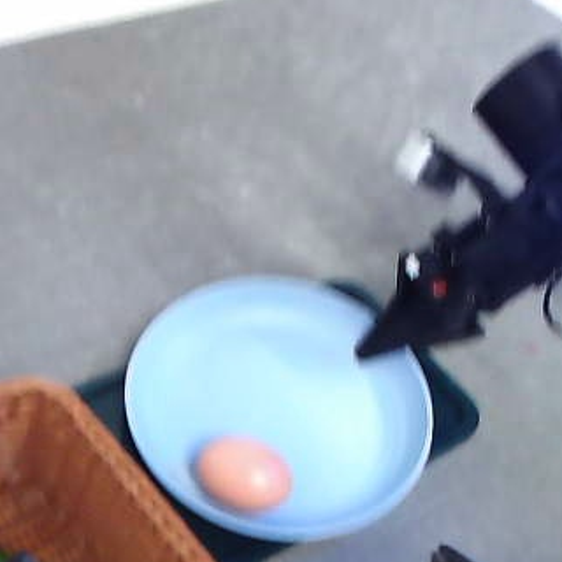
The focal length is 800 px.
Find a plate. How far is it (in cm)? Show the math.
Pixel: (252, 353)
Edge pixels: (127, 408), (431, 408)
Size in pixels = 431 - 127 = 304 px
Physical size: about 21.1 cm
Distance = focal length * physical size / size in pixels = 800 * 21.1 / 304 = 55.5 cm
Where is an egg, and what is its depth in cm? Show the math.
Pixel: (244, 475)
Edge pixels: (195, 474), (290, 474)
Size in pixels = 290 - 195 = 95 px
Physical size: about 5.8 cm
Distance = focal length * physical size / size in pixels = 800 * 5.8 / 95 = 48.8 cm
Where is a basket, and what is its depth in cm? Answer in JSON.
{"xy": [25, 471], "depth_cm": 47.9}
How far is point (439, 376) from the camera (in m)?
0.60
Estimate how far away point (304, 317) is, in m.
0.61
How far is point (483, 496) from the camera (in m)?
0.54
